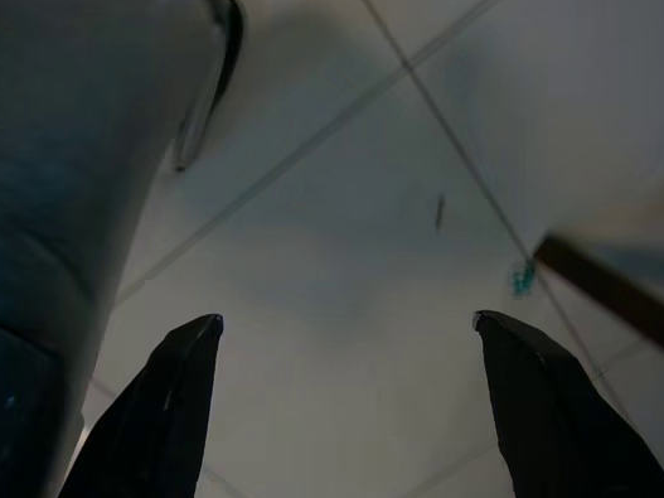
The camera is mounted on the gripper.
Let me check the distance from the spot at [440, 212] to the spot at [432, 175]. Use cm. I get 4.5 cm.
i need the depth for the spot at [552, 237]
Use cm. 62.5 cm, roughly.
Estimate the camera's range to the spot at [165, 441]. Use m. The camera is 0.074 m from the spot at [165, 441].
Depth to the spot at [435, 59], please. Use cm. Roughly 54.3 cm from the viewpoint.
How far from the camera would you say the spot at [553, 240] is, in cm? 62.7 cm or so.
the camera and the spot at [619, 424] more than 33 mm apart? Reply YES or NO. YES.
